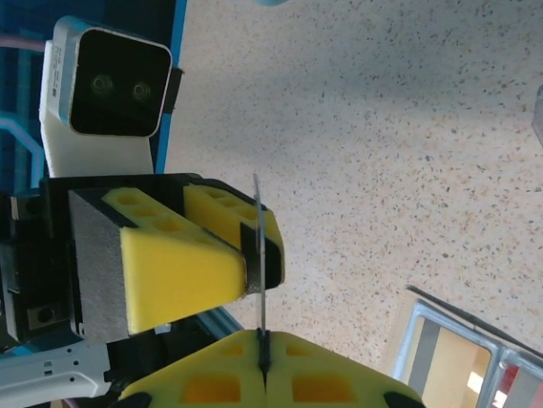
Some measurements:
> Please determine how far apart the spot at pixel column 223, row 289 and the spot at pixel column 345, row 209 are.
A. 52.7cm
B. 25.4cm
B
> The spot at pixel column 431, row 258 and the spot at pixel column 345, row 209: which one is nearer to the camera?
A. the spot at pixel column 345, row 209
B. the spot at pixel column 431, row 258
B
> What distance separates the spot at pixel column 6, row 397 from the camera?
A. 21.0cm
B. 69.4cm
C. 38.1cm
C
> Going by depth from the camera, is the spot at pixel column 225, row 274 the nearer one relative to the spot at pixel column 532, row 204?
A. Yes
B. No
A
